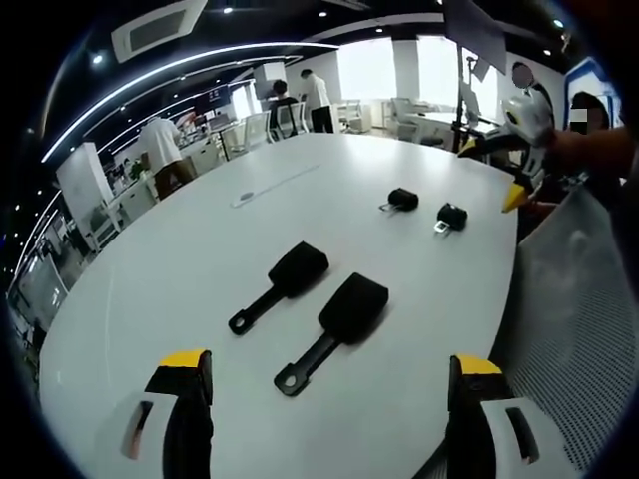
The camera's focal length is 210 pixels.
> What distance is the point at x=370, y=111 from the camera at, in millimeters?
Around 3550 mm.
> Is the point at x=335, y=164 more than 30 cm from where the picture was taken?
Yes
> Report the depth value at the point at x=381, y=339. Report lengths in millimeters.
217 mm.
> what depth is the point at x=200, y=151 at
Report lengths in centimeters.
244.2 cm from the camera.
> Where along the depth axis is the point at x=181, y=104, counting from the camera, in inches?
About 123.2 in.
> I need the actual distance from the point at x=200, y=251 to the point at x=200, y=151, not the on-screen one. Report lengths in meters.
roughly 3.025 m
